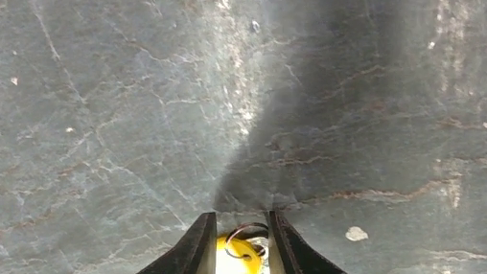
how far is the yellow key at 231,265 away from the gripper tips
A rough figure will do. Write numbers in words. Answer: One inch
